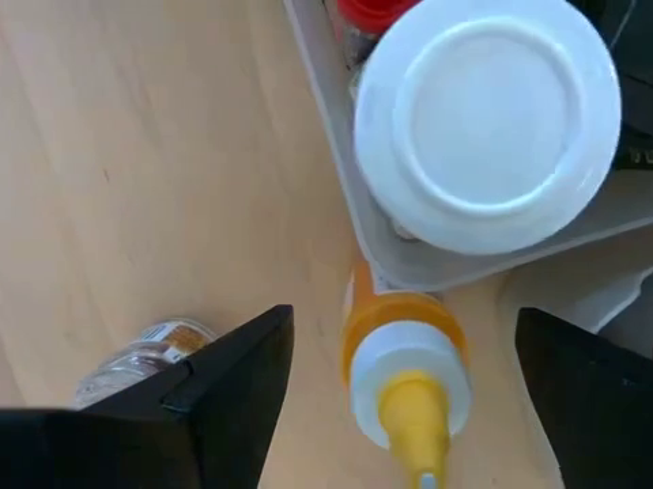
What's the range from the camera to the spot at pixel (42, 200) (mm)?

Around 194 mm.

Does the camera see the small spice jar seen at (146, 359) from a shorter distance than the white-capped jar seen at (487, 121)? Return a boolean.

False

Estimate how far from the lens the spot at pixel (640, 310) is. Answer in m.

Depth: 0.135 m.

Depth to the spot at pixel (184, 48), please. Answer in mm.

The camera is 180 mm from the spot at pixel (184, 48).

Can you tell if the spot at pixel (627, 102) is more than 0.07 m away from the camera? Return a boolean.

True

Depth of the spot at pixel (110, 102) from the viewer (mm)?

Around 186 mm.

